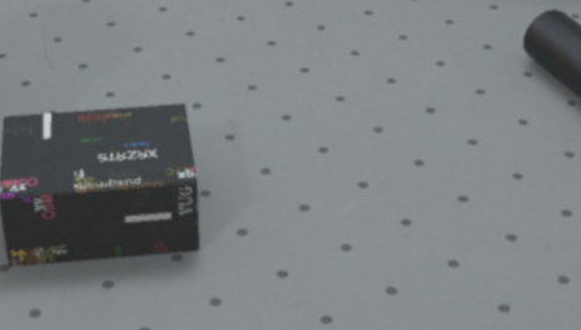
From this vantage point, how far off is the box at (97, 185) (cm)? about 46.3 cm
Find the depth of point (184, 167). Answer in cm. about 47.3 cm
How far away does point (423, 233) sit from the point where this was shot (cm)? about 49.9 cm
